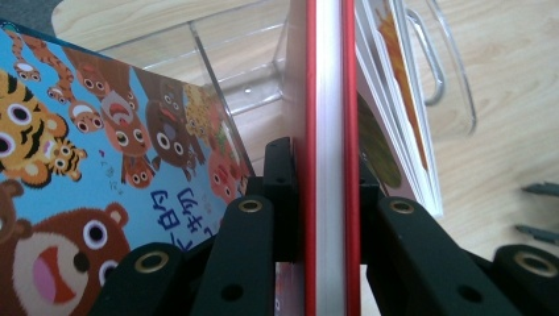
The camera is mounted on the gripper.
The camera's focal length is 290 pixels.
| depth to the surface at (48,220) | 10 cm |
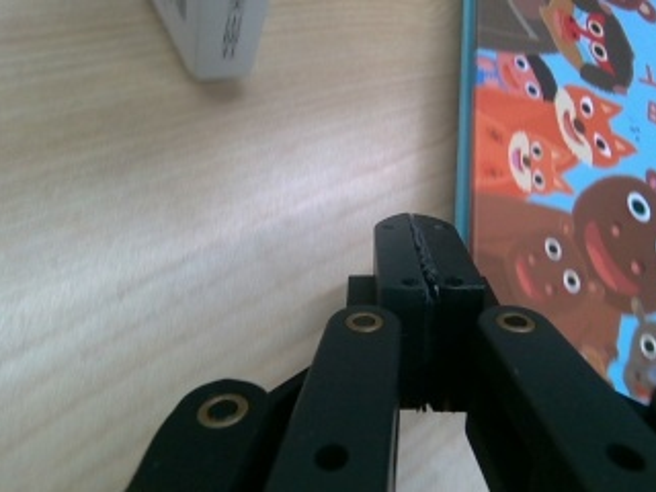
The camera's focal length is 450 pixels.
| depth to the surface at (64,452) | 9 cm |
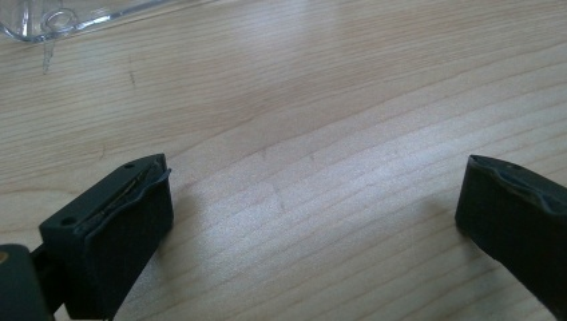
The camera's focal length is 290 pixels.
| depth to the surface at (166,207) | 8 cm |
